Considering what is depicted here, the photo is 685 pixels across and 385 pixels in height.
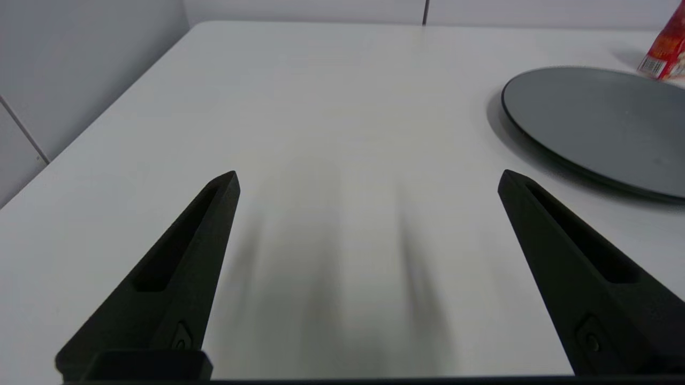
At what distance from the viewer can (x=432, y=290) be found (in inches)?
8.11

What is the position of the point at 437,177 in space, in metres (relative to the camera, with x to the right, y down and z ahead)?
(0.073, -0.016, 0.283)

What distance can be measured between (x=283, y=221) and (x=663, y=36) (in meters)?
0.513

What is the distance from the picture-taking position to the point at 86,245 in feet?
0.744

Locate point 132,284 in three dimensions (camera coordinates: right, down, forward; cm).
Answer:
(-4.6, 1.9, 7.4)

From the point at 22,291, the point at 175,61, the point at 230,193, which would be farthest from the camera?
the point at 175,61

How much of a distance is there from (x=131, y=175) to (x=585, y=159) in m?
0.383

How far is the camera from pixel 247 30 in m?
0.541

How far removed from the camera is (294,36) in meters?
0.524

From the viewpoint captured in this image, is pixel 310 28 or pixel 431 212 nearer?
pixel 431 212

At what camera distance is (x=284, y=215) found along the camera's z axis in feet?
0.818

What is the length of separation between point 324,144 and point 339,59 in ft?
0.651

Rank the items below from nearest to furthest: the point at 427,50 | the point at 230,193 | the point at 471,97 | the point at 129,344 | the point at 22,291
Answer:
the point at 129,344, the point at 230,193, the point at 22,291, the point at 471,97, the point at 427,50

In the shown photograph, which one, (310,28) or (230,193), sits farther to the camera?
(310,28)

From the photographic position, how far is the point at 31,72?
0.280 meters

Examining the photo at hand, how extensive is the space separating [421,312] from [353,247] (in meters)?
0.060

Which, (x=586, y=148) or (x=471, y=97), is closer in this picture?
(x=586, y=148)

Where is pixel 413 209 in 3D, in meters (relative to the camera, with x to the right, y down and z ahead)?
(0.049, 0.009, 0.256)

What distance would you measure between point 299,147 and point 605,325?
268 millimetres

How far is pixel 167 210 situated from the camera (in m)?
0.251

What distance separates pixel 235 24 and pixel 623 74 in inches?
21.52

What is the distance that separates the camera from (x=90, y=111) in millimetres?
350

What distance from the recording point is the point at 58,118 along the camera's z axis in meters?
0.307
